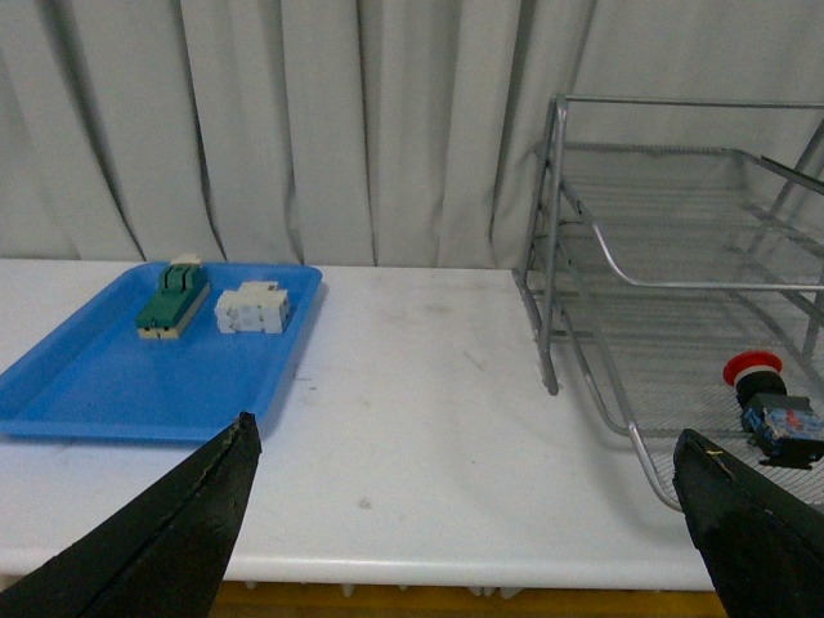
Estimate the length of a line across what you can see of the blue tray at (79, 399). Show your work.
Physical span ≈ 27.6 cm
Opposite edges: (32, 347), (292, 356)
Span in pixels = √((292 - 32)² + (356 - 347)²) = 260 px
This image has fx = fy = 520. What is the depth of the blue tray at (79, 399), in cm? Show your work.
Distance = focal length × physical span / span in pixels = 520 × 27.6 / 260 = 55.2 cm
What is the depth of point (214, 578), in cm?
8.5
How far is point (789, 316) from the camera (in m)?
0.569
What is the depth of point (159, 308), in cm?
60.9
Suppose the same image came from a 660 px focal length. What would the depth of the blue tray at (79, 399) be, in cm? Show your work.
Distance = focal length × physical span / span in pixels = 660 × 27.6 / 260 = 70.1 cm
